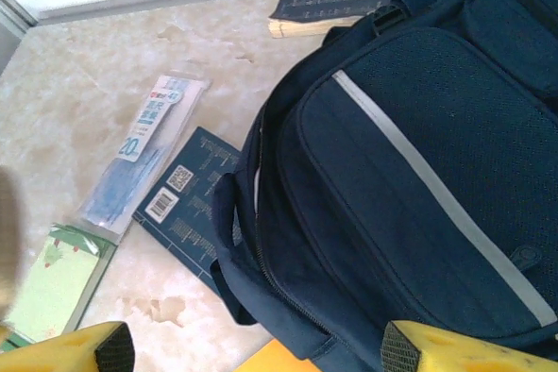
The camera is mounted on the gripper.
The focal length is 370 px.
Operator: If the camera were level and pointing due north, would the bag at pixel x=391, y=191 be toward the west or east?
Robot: East
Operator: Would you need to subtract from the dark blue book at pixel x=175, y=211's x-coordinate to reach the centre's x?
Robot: No
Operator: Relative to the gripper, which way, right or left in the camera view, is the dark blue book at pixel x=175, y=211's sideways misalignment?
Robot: Left
